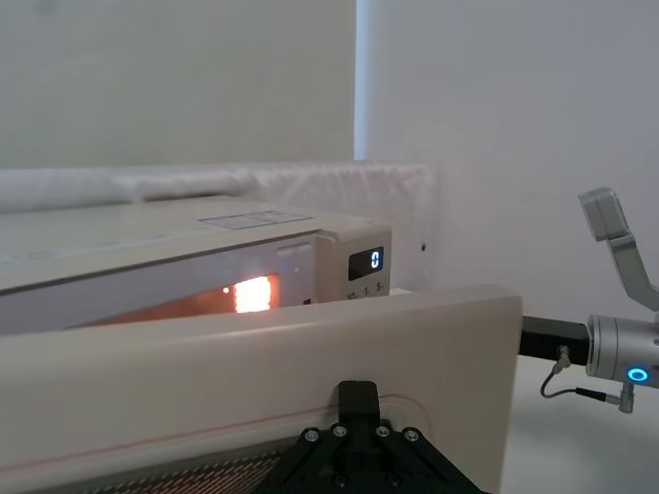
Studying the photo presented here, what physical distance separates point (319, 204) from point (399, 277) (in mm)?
311

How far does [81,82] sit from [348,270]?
435 mm

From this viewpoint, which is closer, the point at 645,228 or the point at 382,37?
the point at 645,228

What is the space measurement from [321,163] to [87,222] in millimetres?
452

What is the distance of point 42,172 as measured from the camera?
437 millimetres

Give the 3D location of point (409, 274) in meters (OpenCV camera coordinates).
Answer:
(0.179, 0.063, 0.965)

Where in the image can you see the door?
[257, 351]

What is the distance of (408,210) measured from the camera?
91.5 cm

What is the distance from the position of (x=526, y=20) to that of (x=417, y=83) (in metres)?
0.245

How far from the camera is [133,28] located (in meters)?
0.551

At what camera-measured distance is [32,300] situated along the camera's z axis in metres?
0.185

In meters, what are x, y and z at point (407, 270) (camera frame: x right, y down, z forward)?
(0.172, 0.053, 0.956)

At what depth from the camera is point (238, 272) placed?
0.284 m

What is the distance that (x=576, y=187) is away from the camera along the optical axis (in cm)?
78.0

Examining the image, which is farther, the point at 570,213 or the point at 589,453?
the point at 570,213

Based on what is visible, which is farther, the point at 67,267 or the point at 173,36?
the point at 173,36

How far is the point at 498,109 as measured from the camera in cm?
84.0

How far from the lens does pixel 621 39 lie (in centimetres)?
69.6
